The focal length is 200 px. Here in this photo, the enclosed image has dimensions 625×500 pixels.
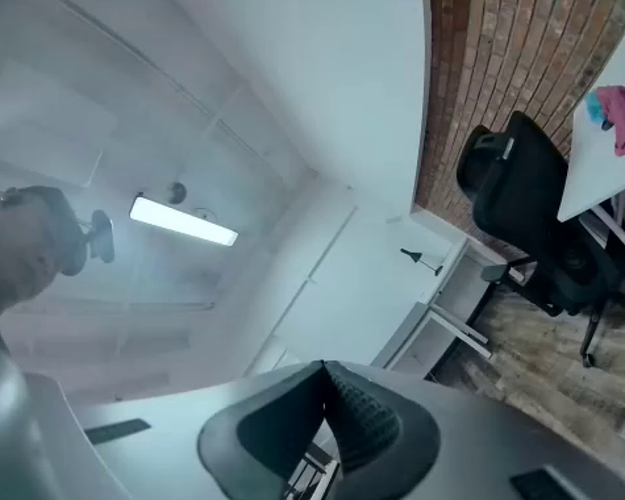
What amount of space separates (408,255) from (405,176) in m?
0.994

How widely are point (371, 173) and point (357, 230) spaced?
31.88 inches

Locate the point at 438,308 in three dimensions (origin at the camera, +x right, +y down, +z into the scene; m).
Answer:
(1.090, 0.503, 1.489)

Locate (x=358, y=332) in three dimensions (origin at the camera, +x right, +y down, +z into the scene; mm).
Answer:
(543, 983, 2220)

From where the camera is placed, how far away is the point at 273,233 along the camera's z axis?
2912 mm

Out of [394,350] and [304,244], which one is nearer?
[394,350]

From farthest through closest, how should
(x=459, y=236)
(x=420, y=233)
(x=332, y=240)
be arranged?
1. (x=332, y=240)
2. (x=420, y=233)
3. (x=459, y=236)

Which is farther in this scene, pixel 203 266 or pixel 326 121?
pixel 203 266

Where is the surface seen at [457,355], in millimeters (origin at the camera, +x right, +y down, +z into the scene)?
(1499, 1101, 1612)

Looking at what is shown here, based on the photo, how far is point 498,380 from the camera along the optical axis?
87.1 centimetres

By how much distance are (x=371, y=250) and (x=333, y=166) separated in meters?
1.120

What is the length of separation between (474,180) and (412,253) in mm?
1543

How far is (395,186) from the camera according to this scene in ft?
5.914

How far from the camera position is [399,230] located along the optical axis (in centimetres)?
226.9

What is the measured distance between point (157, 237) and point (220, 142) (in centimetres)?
117.3

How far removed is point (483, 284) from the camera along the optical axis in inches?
68.85

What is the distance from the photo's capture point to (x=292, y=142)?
2.305m

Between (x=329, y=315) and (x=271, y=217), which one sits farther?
(x=271, y=217)

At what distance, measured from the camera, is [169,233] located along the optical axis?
1.943 meters

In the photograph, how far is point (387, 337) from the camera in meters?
2.076

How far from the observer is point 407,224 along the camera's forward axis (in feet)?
7.374

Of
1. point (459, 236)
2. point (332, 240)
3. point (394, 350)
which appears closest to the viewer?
point (394, 350)

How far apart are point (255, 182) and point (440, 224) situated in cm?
218.1
